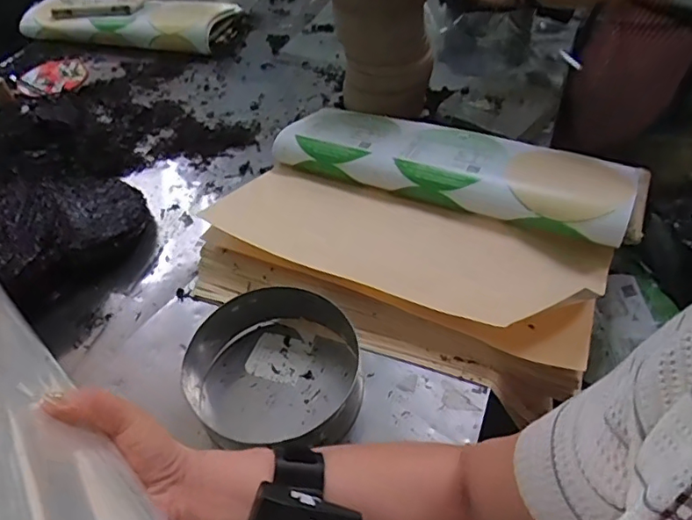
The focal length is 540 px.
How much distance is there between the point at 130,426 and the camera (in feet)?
1.160

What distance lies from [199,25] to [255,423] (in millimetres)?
883

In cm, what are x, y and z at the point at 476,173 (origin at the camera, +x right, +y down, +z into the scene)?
(17.6, -11.7, 73.3)

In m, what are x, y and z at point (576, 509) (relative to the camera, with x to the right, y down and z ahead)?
(0.115, 0.125, 0.271)

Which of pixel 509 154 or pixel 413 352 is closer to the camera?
pixel 413 352

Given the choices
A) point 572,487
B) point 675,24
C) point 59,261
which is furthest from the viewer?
point 675,24

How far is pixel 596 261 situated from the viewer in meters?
0.664

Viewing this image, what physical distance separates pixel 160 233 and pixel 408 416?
0.457m

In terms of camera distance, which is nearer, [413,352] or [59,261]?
[413,352]

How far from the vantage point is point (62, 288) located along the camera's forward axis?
69.0cm

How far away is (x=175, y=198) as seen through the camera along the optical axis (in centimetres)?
82.9

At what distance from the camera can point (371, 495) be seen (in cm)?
37.8

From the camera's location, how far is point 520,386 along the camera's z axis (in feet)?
1.917

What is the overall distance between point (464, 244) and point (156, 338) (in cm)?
40.5

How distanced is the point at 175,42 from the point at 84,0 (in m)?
0.289

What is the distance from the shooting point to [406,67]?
876 millimetres

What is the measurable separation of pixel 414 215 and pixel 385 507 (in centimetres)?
43.3

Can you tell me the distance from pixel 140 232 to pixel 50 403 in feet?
1.531

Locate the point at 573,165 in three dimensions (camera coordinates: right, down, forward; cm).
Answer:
(31.2, -13.0, 74.7)

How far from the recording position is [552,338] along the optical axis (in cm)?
57.4

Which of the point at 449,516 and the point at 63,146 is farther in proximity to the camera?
the point at 63,146

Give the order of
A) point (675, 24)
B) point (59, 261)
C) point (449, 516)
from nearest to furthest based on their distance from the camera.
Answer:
point (449, 516) < point (59, 261) < point (675, 24)

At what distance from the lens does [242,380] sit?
60.6 cm
